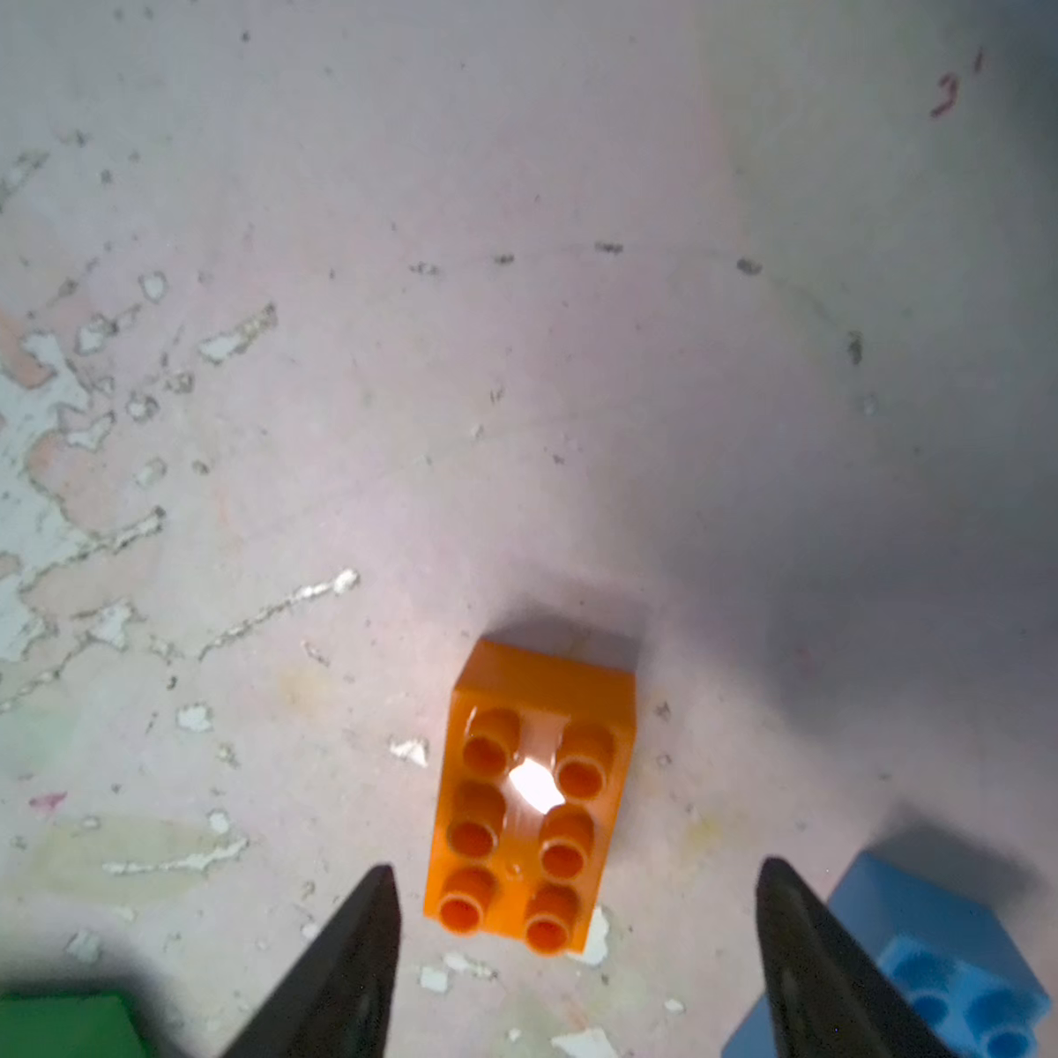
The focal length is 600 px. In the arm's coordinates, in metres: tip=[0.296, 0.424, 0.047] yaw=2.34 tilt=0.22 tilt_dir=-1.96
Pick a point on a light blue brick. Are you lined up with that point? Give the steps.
Light blue brick: pixel (925, 955)
Spot straight below the gripper: (569, 846)
Offset right in the image ≈ 0.064 m
Offset up in the image ≈ -0.020 m
Image right, in the arm's axes = (cos(yaw), sin(yaw)) = (cos(2.34), sin(2.34)) = (-0.696, 0.718)
Image up, in the arm's axes = (-sin(yaw), cos(yaw)) = (-0.718, -0.696)
Move = offset right * image right + offset up * image up = 0.064 * (-0.696, 0.718) + (-0.020) * (-0.718, -0.696) = (-0.030, 0.060) m
Target = tip + move = (0.296, 0.424) + (-0.030, 0.060) = (0.266, 0.484) m
Distance to move = sqrt((-0.030)^2 + 0.060^2) = 0.067 m
Lined up (within 0.02 m)? 0.067 >= 0.02, so no
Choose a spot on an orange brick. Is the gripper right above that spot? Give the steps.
Orange brick: pixel (532, 780)
Spot straight below the gripper: (569, 846)
Offset right in the image ≈ -0.007 m
Offset up in the image ≈ 0.010 m
Image right, in the arm's axes = (cos(yaw), sin(yaw)) = (cos(2.34), sin(2.34)) = (-0.696, 0.718)
Image up, in the arm's axes = (-sin(yaw), cos(yaw)) = (-0.718, -0.696)
Move = offset right * image right + offset up * image up = -0.007 * (-0.696, 0.718) + 0.010 * (-0.718, -0.696) = (-0.002, -0.012) m
Target = tip + move = (0.296, 0.424) + (-0.002, -0.012) = (0.294, 0.412) m
Distance to move = sqrt((-0.002)^2 + (-0.012)^2) = 0.012 m
Lined up (within 0.02 m)? 0.012 < 0.02, so yes
